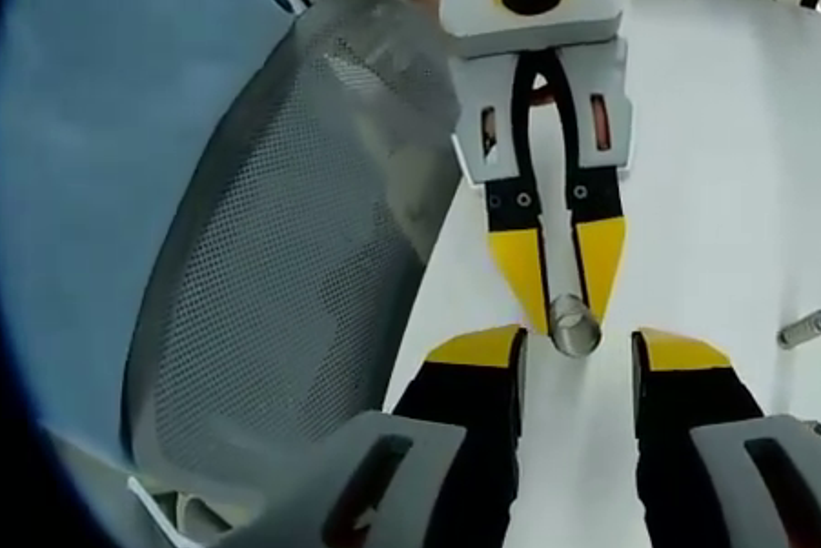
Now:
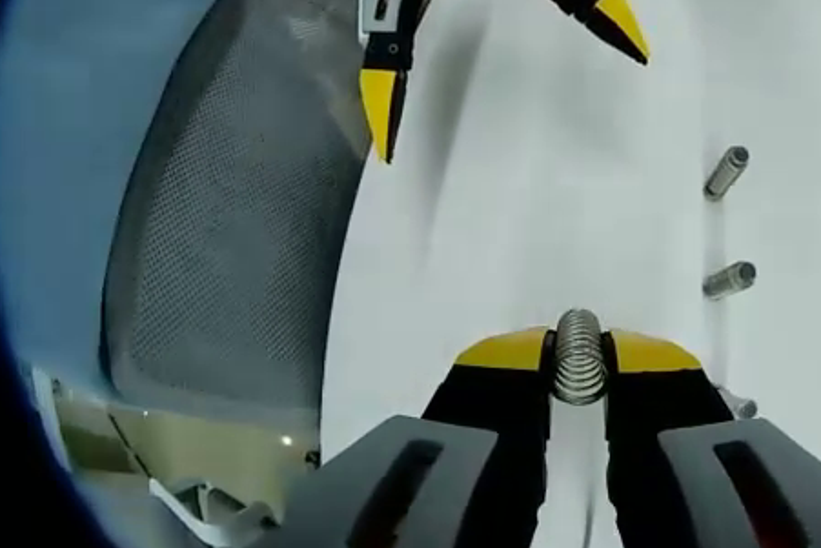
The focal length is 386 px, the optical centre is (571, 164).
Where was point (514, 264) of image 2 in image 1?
[588, 391]
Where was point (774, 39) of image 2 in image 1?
out of view
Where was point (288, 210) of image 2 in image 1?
[338, 296]
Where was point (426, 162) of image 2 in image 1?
[499, 273]
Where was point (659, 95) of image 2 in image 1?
[741, 224]
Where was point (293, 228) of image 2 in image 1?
[342, 315]
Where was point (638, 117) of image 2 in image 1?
[720, 247]
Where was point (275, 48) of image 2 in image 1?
[336, 118]
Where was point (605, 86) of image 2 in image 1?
[689, 210]
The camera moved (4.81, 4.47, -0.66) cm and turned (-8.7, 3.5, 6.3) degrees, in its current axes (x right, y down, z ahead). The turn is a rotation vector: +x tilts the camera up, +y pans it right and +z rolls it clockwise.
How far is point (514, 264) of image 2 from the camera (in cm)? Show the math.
Same point in image 1: (588, 391)
Lens distortion: too large to triangulate
Depth by eye ≈ 24.4 cm
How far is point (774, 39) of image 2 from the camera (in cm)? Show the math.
Same point in image 1: out of view, so can't triangulate
Depth by eye ≈ 32.4 cm
